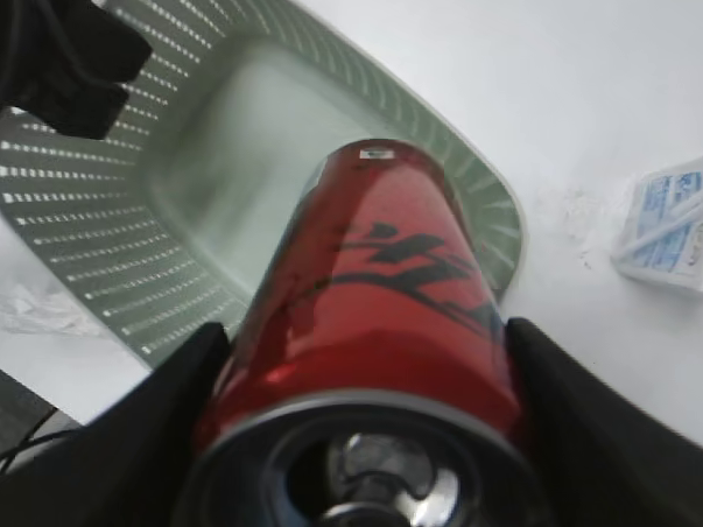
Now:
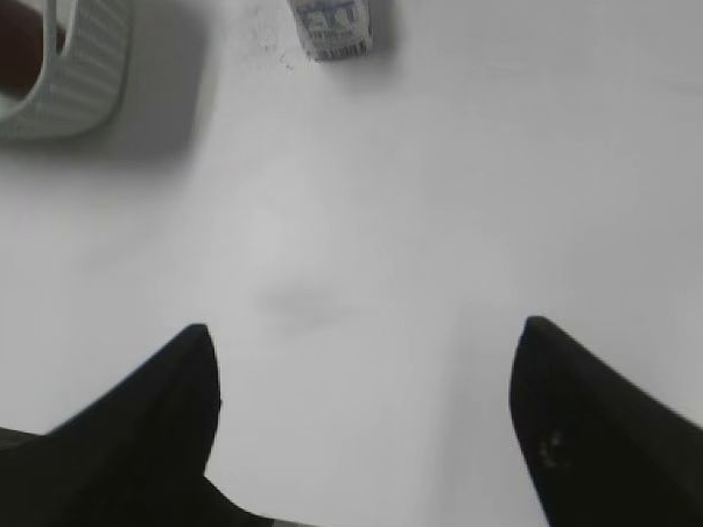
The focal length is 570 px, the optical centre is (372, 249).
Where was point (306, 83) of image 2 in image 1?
[594, 294]
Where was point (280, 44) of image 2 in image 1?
[584, 243]
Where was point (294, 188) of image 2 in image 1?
hidden
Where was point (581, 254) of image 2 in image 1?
out of view
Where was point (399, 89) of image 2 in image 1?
[690, 344]
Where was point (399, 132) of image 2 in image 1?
[670, 388]
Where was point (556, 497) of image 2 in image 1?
on the gripper
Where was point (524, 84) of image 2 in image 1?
out of view
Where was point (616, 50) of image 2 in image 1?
out of view
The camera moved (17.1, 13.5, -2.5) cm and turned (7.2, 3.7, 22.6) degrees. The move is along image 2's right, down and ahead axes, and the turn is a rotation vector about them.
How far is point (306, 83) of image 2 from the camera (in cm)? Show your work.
Match in image 1: (594, 294)
Lens distortion: small
With the camera's turn undone = (594, 294) rotated by (-7.2, -3.7, -22.6) degrees = (569, 282)
Parallax in x = 569 - 306 = 263 px
Pixels from centre = 569 - 372 = 197 px
Depth = (focal length * move right - pixels from centre * move ahead) / parallax = (570 * 17.1 - 197 * (-2.5)) / 263 = (9747 - (-492.5)) / 263 = 10239.5 / 263 = 38.9 cm
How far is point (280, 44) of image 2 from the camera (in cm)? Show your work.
Match in image 1: (584, 243)
Lens distortion: small
With the camera's turn undone = (584, 243) rotated by (-7.2, -3.7, -22.6) degrees = (539, 240)
Parallax in x = 539 - 280 = 259 px
Pixels from centre = 539 - 372 = 167 px
Depth = (focal length * move right - pixels from centre * move ahead) / parallax = (570 * 17.1 - 167 * (-2.5)) / 259 = (9747 - (-417.5)) / 259 = 10164.5 / 259 = 39.2 cm
